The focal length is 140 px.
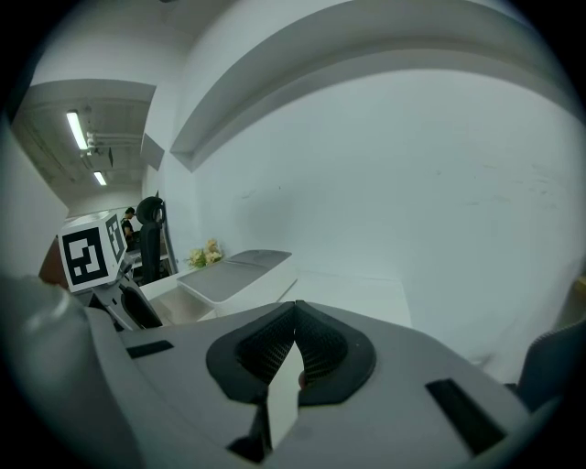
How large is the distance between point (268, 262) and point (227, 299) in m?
0.157

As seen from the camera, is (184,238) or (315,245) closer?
(315,245)

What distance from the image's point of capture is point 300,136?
1.196ft

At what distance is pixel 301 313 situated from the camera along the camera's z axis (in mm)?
93

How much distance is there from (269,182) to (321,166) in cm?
19.0

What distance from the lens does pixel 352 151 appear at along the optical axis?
30.5 centimetres

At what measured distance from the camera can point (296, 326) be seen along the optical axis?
0.320 ft

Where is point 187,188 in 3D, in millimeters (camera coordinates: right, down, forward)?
(-724, -312, 773)

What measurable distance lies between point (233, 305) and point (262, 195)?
384 mm

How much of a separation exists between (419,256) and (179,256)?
115.7 centimetres

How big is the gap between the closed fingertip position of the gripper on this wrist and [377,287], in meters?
0.296

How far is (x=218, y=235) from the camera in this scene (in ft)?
2.305

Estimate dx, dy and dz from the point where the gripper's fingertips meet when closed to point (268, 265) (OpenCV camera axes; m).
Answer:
(-0.054, 0.020, 0.214)

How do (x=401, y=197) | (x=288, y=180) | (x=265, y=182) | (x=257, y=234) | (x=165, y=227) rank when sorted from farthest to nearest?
(x=165, y=227) → (x=257, y=234) → (x=265, y=182) → (x=288, y=180) → (x=401, y=197)

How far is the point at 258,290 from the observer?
0.250 metres

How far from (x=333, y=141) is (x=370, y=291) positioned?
39.1cm

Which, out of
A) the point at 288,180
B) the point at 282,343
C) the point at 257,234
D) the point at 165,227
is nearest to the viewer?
the point at 282,343

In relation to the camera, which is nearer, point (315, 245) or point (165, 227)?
point (315, 245)

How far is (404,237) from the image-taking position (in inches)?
11.07

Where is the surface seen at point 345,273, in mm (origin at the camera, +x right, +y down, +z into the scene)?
(148, 113, 379)

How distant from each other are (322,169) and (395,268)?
1.071 feet

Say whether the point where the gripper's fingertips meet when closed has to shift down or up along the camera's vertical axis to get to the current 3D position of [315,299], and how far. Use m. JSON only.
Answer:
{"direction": "down", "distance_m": 0.095}

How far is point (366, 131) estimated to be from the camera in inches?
10.78

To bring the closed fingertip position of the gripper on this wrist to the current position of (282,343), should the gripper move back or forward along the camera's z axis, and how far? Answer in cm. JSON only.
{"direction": "back", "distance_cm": 2.2}

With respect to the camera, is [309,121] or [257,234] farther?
[257,234]

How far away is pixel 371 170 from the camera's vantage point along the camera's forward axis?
0.292 meters

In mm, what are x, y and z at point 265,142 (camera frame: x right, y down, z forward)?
(-104, -328, 434)
